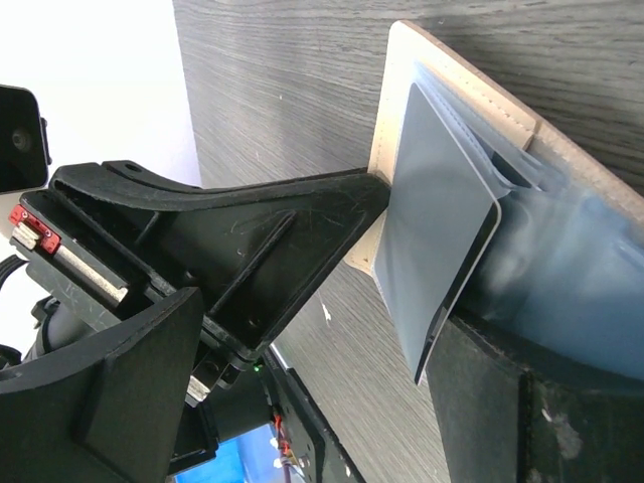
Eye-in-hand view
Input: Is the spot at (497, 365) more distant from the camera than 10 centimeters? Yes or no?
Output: No.
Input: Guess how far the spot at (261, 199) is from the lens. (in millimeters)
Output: 157 millimeters.
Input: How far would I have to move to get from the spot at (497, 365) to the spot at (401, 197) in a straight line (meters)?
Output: 0.070 meters.
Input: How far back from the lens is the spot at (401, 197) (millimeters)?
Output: 143 millimeters.
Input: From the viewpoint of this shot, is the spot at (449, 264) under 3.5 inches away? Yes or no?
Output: No.
